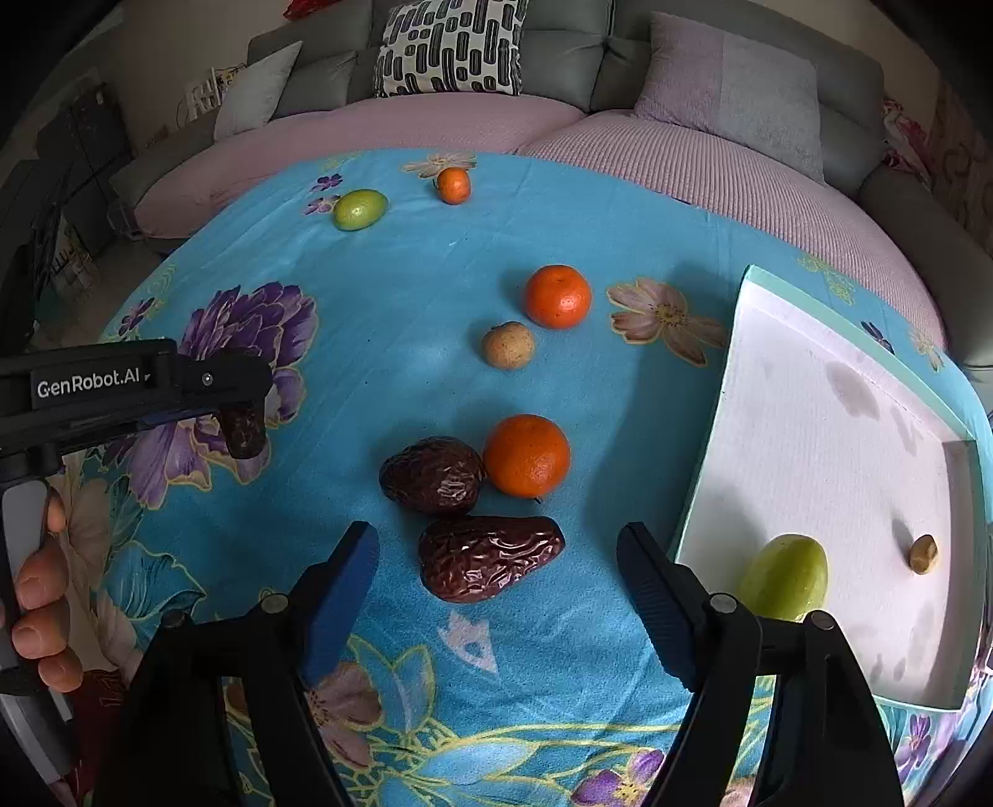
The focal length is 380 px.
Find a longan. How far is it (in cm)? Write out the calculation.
Location: (507, 345)
Edge pixels: (481, 355), (534, 338)
Size in the image = sqrt((534 - 481)^2 + (355 - 338)^2) = 56 px
Actual size: about 2.8 cm
Depth = focal length * actual size / size in the image = 380 * 2.8 / 56 = 19.0 cm
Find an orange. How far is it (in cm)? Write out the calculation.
Location: (526, 454)
Edge pixels: (485, 446), (570, 467)
Size in the image = sqrt((570 - 485)^2 + (467 - 446)^2) = 88 px
Actual size: about 3.5 cm
Depth = focal length * actual size / size in the image = 380 * 3.5 / 88 = 15.1 cm
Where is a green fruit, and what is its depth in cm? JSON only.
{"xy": [785, 577], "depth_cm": 10.3}
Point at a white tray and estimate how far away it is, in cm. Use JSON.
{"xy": [807, 434], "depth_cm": 16.7}
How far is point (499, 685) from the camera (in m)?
0.121
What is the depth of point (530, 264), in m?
0.249
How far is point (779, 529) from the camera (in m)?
0.143
